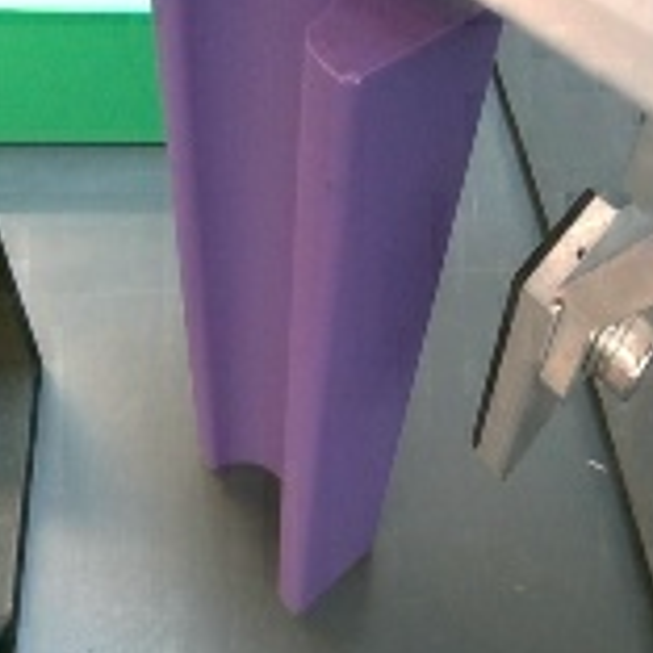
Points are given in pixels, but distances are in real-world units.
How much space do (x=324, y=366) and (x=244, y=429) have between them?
0.263ft

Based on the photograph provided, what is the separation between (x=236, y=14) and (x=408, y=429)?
0.142 meters

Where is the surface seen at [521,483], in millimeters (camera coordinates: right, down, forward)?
(70, 43, 233)

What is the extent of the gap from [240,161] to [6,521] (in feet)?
0.408

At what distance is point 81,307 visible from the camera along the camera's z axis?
0.253m

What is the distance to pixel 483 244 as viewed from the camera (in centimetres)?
28.8

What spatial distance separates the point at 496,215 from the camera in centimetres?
29.7

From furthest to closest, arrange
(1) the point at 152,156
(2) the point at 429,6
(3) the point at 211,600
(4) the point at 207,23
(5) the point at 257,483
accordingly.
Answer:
1. (1) the point at 152,156
2. (5) the point at 257,483
3. (3) the point at 211,600
4. (4) the point at 207,23
5. (2) the point at 429,6

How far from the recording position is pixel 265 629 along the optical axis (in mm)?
200

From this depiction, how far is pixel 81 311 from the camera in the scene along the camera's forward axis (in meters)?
0.252

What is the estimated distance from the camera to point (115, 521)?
0.699 feet

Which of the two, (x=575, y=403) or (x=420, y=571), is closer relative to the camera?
(x=420, y=571)

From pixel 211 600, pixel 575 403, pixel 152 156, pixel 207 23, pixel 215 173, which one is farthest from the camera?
pixel 152 156

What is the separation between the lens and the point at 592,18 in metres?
0.068

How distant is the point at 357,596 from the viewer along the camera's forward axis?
0.208 m

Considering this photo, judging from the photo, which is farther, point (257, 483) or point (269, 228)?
point (257, 483)

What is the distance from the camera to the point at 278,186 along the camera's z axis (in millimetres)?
147

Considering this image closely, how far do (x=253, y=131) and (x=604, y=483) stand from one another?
0.168m

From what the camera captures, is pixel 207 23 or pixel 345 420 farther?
pixel 345 420

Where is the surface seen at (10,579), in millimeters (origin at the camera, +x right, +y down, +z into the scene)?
(-97, 58, 194)

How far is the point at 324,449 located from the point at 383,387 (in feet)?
0.061

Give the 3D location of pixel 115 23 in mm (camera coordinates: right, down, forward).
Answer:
(-83, -89, 262)

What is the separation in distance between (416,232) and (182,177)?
56mm
